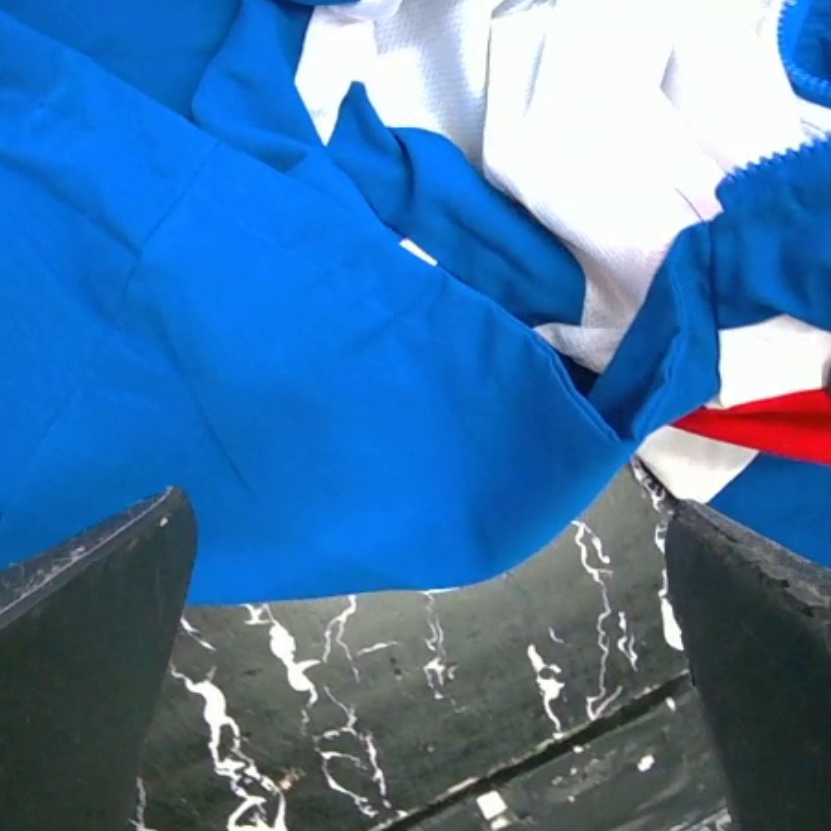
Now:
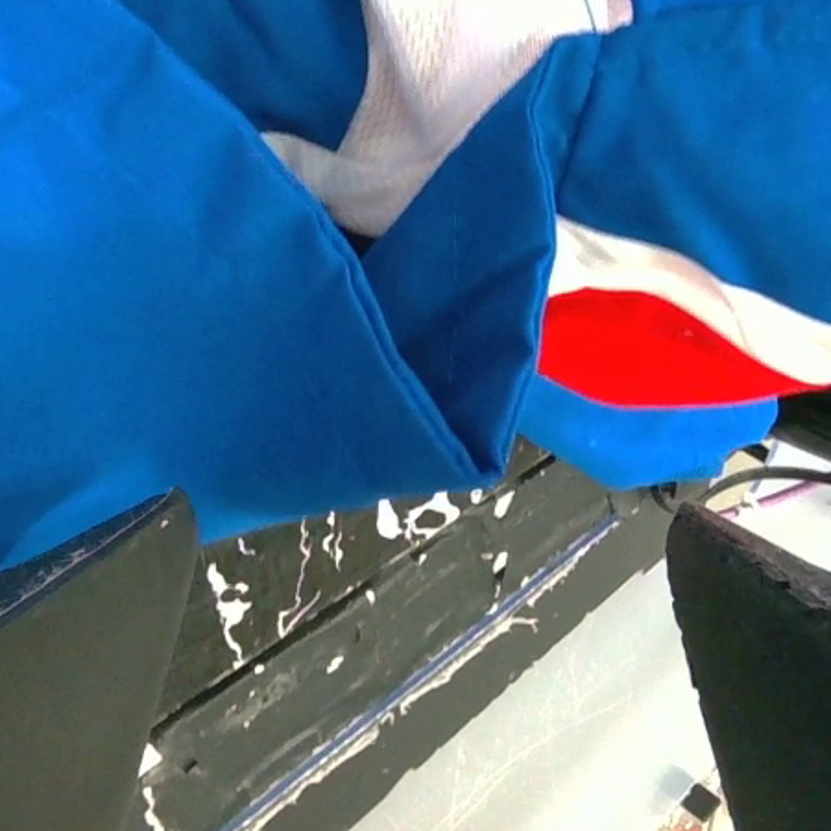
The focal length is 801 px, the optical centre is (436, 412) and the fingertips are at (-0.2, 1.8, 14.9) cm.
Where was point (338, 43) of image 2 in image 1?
[566, 268]
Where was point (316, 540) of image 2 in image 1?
[612, 640]
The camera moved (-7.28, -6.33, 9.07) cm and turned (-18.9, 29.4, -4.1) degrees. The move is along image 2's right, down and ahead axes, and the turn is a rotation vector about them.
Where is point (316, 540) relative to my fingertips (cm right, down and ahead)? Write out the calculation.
Same point in image 1: (612, 640)
Lens distortion: small
Without the rotation = (612, 640) rotated by (18.9, -29.4, 4.1) degrees = (181, 363)
Parallax in y = 363 - 540 = -177 px
Pixels from centre = 363 - 412 = -49 px
Depth = (focal length × move down - pixels from centre × move ahead) / parallax = (801 × (-6.33) - (-49) × 9.07) / (-177) = (-5070.33 - (-444.43)) / (-177) = -4625.9 / (-177) = 26.1 cm
Right of the camera = (x - centre x) × depth / focal length = (316 - 436) × 26.1 / 801 = -3.9 cm
Down from the camera = (y - centre y) × depth / focal length = (540 - 412) × 26.1 / 801 = 4.2 cm
Offset = (right, down, depth) - fingertips = (-3.9, 4.2, 26.1) - (-0.2, 1.8, 14.9) = (-3.7, 2.4, 11.2) cm
Would closing now pinch that exact spot? no
